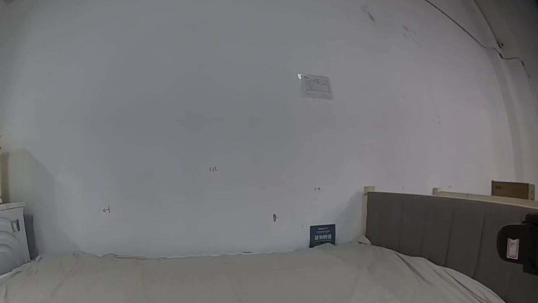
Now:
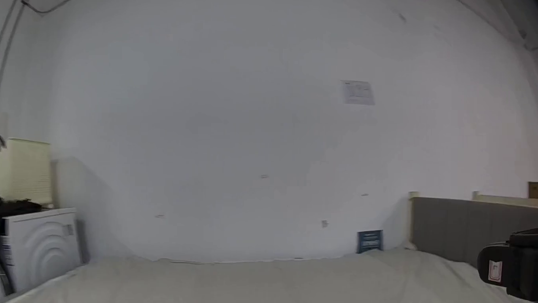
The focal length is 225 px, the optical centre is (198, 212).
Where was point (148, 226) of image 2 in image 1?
[95, 221]
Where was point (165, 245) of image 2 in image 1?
[112, 240]
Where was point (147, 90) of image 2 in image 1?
[99, 80]
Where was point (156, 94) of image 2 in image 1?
[107, 84]
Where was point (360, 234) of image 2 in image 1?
[312, 228]
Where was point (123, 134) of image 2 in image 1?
[72, 126]
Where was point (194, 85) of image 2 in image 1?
[145, 76]
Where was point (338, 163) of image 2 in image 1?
[289, 157]
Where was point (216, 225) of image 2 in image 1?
[163, 219]
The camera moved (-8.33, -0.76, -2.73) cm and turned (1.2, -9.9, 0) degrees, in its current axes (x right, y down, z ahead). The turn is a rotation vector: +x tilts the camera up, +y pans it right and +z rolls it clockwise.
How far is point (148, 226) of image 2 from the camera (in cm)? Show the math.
Match in image 1: (95, 221)
Lens distortion: too large to triangulate
Estimated depth ≈ 141.3 cm
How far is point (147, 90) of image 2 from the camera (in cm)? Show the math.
Match in image 1: (99, 80)
Lens distortion: too large to triangulate
Estimated depth ≈ 133.2 cm
